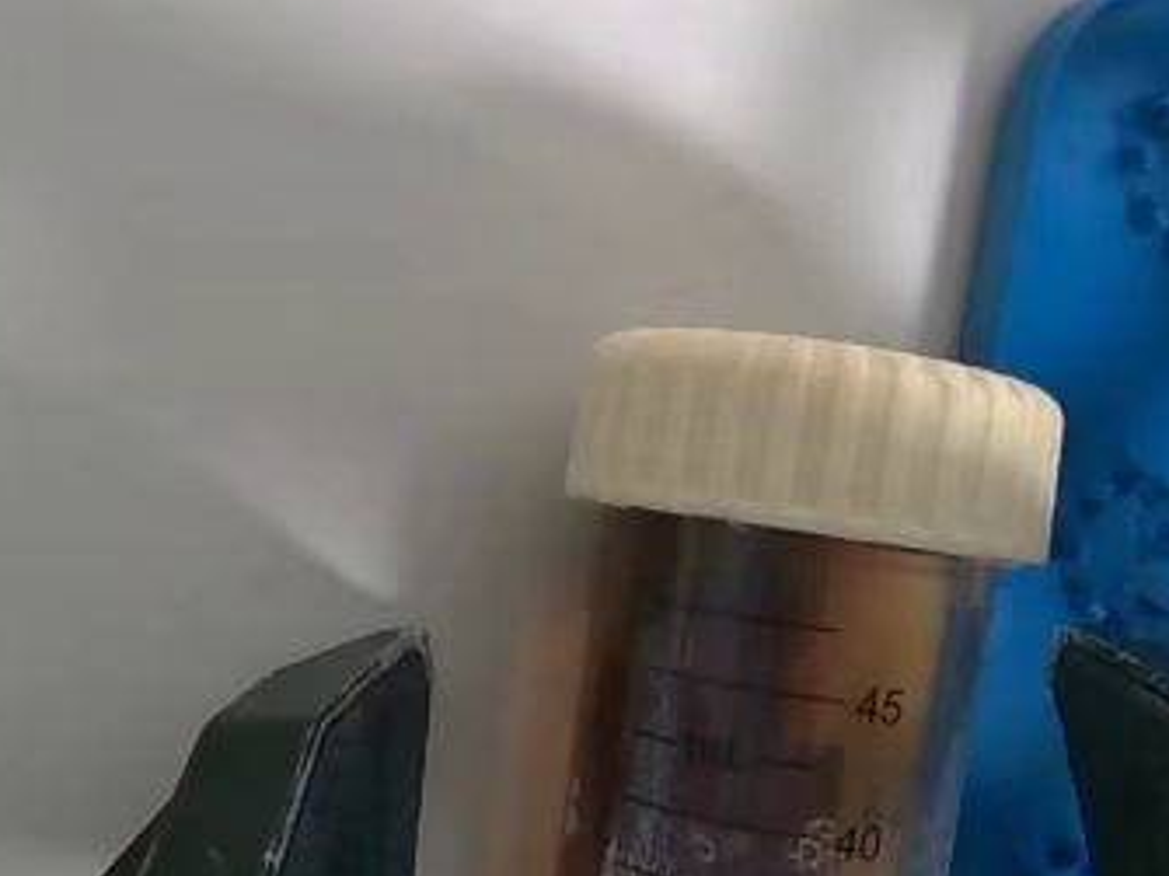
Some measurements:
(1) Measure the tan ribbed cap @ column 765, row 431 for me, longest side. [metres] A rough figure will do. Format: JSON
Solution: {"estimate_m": 0.03}
